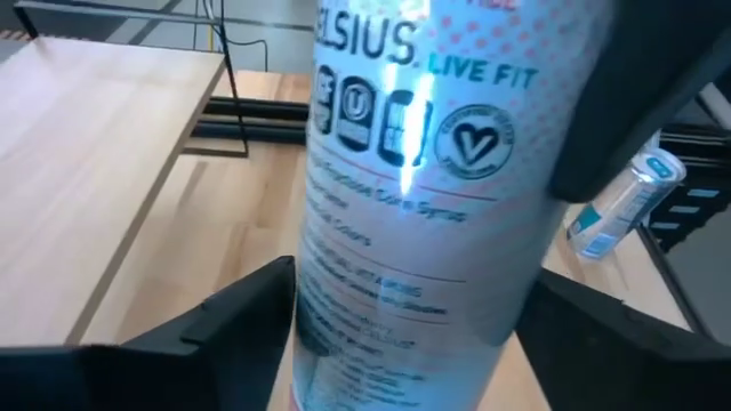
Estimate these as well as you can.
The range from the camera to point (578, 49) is 5.0 cm.
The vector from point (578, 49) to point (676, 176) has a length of 40.0 cm.
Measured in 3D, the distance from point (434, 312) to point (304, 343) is 4.1 cm.
